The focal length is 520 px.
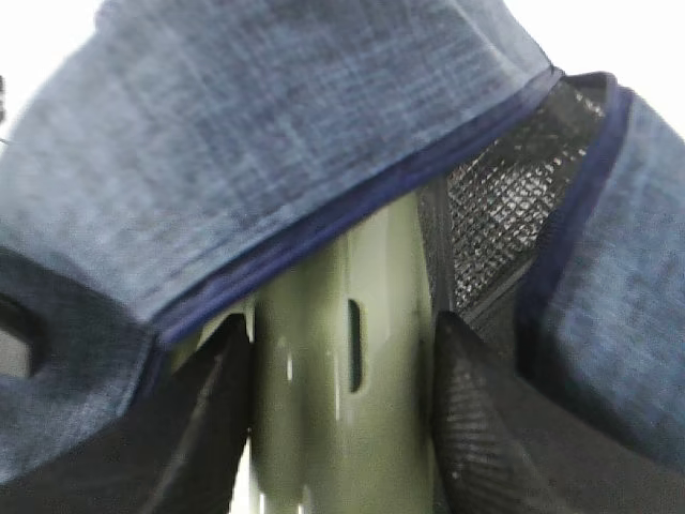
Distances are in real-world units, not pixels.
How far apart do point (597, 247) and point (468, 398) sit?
0.133ft

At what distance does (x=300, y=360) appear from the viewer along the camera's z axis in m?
0.102

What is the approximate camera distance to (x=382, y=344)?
0.101 meters

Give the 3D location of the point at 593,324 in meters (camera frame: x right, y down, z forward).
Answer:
(0.047, 0.017, 0.101)

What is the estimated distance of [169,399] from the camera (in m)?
0.081

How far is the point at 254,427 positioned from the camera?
10.8 centimetres

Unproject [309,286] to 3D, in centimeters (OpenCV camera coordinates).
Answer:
(-0.7, 1.0, 10.3)

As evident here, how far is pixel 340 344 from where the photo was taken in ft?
0.324

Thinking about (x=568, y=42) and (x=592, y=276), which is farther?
(x=568, y=42)

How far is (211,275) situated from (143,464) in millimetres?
32

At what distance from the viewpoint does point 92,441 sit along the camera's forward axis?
7.0 cm

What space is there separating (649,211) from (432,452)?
2.59 inches

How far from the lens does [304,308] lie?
0.103 metres

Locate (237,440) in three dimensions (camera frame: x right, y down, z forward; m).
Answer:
(-0.021, 0.039, 0.101)

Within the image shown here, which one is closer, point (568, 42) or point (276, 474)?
point (276, 474)

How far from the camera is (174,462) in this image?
6.5 centimetres

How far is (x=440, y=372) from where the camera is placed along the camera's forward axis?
10.4 centimetres

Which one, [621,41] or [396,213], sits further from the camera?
[621,41]

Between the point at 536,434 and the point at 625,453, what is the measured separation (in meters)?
0.011

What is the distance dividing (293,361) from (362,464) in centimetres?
2.3

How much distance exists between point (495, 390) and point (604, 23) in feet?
1.103
